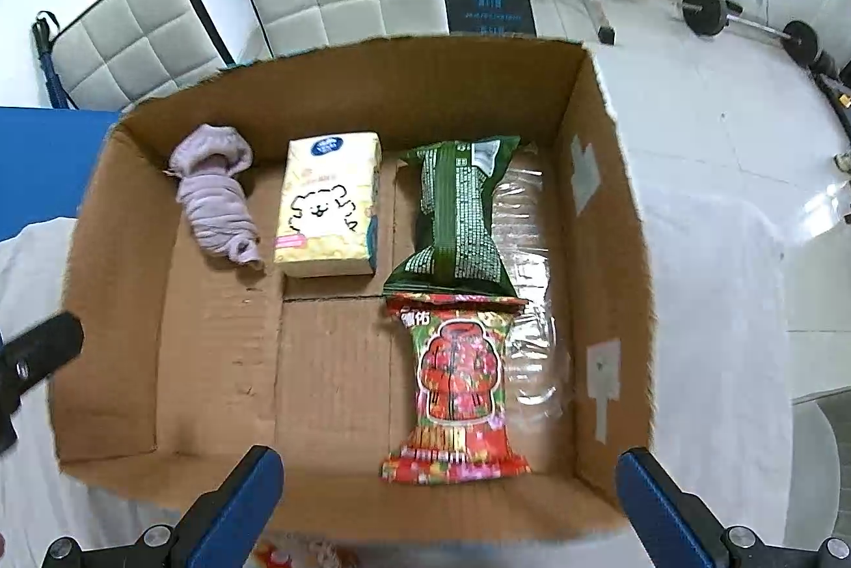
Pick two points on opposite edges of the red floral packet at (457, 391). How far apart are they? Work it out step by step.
Actual size ≈ 10.3 cm
Endpoints: (455, 482), (461, 295)
Size in the image = √((461 - 455)² + (482 - 295)²) = 187 px
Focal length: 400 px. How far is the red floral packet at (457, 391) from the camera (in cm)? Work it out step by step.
Depth = focal length · actual size / size in the image = 400 · 10.3 / 187 = 22.0 cm
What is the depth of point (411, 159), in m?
0.239
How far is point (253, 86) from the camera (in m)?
0.183
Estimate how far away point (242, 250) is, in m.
0.232
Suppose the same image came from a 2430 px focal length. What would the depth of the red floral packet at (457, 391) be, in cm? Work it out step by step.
Depth = focal length · actual size / size in the image = 2430 · 10.3 / 187 = 133.8 cm
